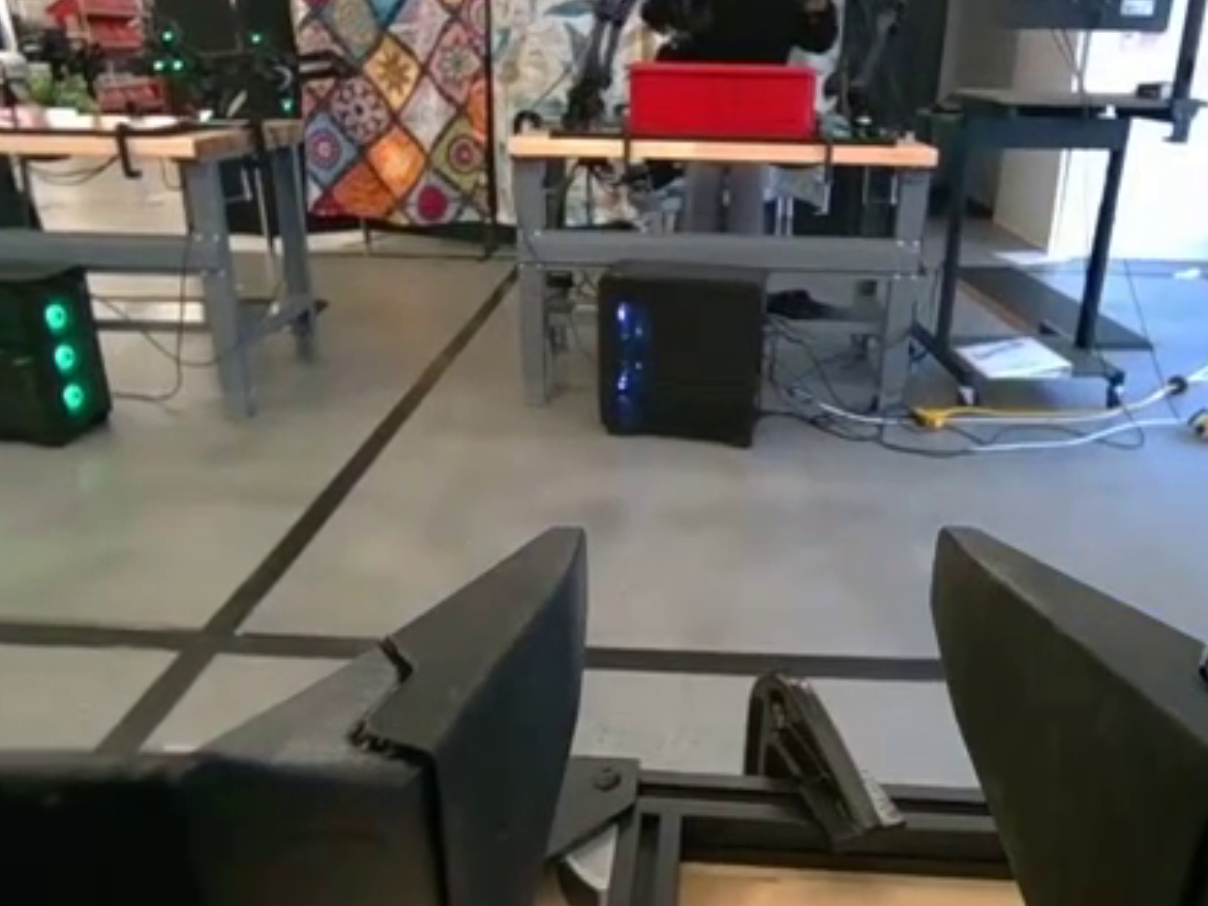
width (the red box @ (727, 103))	0.20 m
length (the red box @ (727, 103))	0.53 m
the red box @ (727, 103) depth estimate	2.68 m
